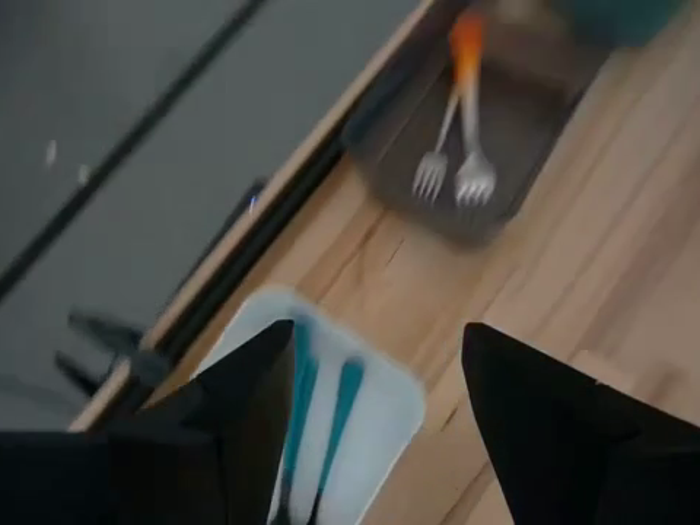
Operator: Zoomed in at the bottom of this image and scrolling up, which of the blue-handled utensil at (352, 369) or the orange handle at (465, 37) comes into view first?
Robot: the blue-handled utensil
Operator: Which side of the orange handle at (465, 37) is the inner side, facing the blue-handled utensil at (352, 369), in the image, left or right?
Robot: left
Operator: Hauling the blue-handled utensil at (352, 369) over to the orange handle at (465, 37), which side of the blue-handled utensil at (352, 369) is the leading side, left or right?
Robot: right
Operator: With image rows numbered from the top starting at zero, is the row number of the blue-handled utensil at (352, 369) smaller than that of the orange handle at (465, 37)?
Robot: no
